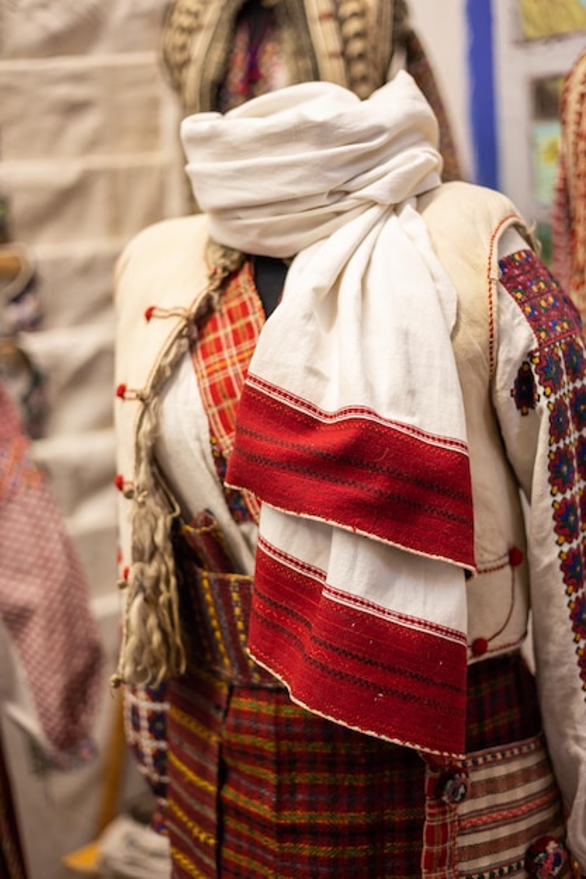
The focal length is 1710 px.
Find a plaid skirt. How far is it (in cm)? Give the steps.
Pixel: (333, 770)
Edge pixels: (170, 714), (561, 837)
Apparent span = √((561 - 170)² + (837 - 714)²) = 410 px
True span ≈ 38.4 cm
Depth = focal length × true span / apparent span = 1710 × 38.4 / 410 = 160.2 cm
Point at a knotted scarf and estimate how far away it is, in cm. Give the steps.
Pixel: (350, 403)
Edge pixels: (311, 83), (395, 740)
Apparent span = √((395 - 311)² + (740 - 83)²) = 662 px
True span ≈ 58.0 cm
Depth = focal length × true span / apparent span = 1710 × 58.0 / 662 = 149.8 cm
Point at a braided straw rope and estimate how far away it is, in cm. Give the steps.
Pixel: (158, 520)
Edge pixels: (137, 680), (208, 246)
Apparent span = √((208 - 137)² + (680 - 246)²) = 440 px
True span ≈ 42.7 cm
Depth = focal length × true span / apparent span = 1710 × 42.7 / 440 = 165.9 cm
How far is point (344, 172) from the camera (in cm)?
155.9
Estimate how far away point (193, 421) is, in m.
1.62
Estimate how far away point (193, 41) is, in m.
2.08
